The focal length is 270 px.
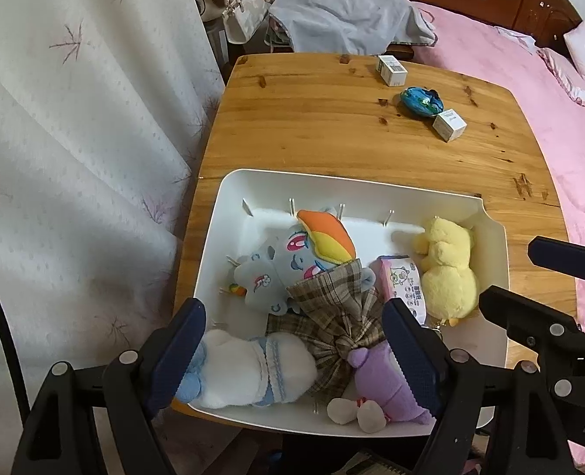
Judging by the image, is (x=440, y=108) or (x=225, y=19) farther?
(x=225, y=19)

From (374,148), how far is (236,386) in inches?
13.36

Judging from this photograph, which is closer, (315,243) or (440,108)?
(315,243)

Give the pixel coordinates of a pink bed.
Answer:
[551, 122]

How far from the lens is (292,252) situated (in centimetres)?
25.1

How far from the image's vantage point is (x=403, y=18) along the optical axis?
58.6 cm

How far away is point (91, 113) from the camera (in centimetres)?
22.3

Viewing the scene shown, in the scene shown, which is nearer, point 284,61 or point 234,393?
point 234,393

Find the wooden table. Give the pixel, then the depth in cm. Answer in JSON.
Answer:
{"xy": [333, 122], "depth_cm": 37.1}

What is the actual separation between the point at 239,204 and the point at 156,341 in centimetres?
23.5

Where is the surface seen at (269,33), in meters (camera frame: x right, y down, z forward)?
(-0.070, -0.626, 0.643)

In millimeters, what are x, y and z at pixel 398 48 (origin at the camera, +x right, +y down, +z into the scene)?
(352, -621, 665)

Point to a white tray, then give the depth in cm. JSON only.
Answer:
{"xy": [481, 340], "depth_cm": 21.4}

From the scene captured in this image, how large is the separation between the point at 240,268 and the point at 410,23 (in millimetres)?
905

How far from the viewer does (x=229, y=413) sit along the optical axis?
0.636 ft

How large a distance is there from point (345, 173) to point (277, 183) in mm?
106

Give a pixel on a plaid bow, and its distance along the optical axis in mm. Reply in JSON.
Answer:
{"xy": [333, 309], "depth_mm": 243}

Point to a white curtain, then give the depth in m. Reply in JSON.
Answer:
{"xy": [72, 135], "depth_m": 0.211}

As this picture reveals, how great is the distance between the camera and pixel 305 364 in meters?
0.23

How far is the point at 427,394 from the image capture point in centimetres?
6.8

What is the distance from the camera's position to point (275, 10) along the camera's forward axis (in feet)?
1.99

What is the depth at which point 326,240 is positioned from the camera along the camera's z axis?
24.3cm

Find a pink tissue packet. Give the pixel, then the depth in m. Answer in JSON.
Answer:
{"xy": [403, 288], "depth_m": 0.261}
